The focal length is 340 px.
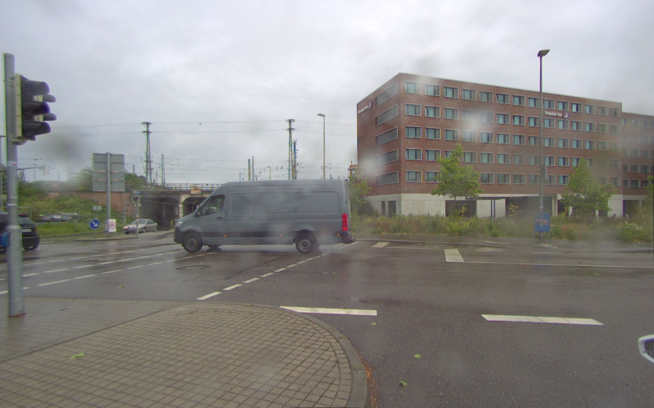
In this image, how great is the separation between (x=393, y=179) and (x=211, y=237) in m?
38.3

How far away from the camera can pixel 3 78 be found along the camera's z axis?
4522mm

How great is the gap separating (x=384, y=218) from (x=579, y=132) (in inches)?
2192

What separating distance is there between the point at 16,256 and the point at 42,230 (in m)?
11.8

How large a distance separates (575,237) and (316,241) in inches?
497

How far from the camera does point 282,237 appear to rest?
1211 centimetres

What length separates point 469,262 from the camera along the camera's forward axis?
8.87 metres

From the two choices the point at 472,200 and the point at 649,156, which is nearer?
the point at 472,200

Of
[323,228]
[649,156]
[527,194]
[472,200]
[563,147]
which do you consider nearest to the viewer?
[323,228]

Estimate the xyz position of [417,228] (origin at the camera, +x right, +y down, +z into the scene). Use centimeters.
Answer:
(513, 125, 1962)

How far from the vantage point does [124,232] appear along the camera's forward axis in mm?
23635

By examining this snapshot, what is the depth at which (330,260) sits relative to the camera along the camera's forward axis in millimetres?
11805

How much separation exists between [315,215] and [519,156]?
5286cm

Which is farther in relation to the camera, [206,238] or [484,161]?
[484,161]

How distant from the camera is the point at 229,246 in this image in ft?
40.4

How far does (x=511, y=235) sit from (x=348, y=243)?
33.1 ft

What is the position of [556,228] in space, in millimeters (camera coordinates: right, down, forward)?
(11248, 1035, 16591)

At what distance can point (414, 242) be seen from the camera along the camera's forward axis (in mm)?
13757

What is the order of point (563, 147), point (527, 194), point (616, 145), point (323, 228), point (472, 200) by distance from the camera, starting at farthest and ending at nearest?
point (616, 145), point (563, 147), point (472, 200), point (527, 194), point (323, 228)

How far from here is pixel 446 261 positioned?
8844mm

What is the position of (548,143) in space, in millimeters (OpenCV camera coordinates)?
(36454, -10109, 55710)

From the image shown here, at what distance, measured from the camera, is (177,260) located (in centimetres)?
884

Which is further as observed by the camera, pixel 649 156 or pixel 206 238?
pixel 649 156
